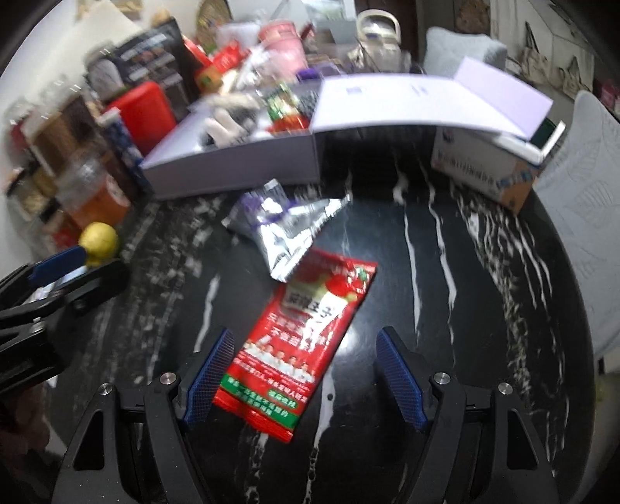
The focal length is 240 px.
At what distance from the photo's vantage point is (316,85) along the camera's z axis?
31.0 cm

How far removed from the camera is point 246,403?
0.123 meters

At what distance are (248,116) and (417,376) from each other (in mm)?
384

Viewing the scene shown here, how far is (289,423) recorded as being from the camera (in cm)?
11.4

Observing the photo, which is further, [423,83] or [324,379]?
[423,83]

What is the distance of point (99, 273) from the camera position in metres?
0.089

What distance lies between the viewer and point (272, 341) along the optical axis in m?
0.142

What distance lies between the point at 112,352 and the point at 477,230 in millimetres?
359

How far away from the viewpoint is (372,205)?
0.207m

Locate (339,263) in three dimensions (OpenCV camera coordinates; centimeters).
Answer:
(2.5, 0.0, 17.0)

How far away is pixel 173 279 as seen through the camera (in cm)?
19.6

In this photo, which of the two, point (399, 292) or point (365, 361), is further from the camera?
point (399, 292)

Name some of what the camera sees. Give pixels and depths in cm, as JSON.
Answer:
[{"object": "red snack packet", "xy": [300, 341], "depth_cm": 14.0}, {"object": "small carton", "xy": [492, 175], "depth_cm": 17.4}, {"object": "box lid", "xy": [426, 101], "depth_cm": 18.8}]

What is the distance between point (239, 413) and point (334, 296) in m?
0.098

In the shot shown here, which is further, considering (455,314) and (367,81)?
(367,81)

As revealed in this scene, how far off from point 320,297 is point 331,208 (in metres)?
0.058

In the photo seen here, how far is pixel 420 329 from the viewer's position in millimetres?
140

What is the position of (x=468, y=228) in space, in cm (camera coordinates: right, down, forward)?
(14.7, -3.2, 17.7)
